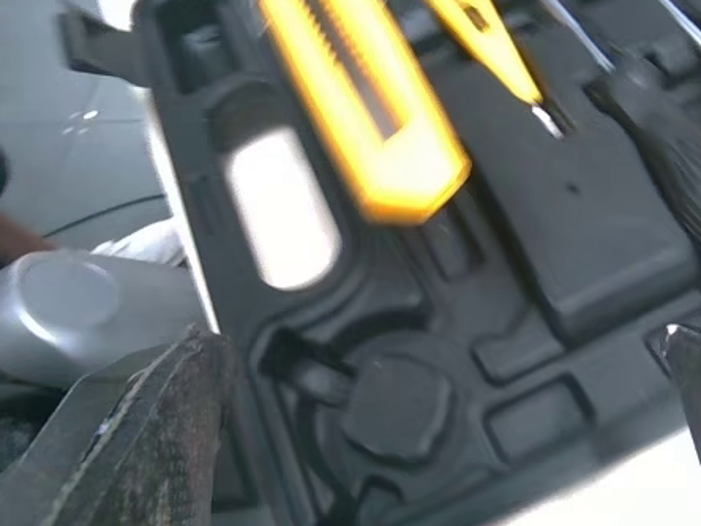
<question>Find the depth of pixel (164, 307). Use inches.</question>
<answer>Approx. 17.1 in</answer>
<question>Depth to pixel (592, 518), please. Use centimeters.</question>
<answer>Approx. 15.0 cm</answer>
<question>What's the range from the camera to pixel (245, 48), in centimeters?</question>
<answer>Approx. 23.4 cm</answer>
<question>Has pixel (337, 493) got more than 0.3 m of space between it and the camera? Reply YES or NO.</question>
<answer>NO</answer>
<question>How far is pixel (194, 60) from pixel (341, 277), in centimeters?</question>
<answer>Approx. 12.7 cm</answer>
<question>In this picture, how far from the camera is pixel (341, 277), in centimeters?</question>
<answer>Approx. 16.9 cm</answer>
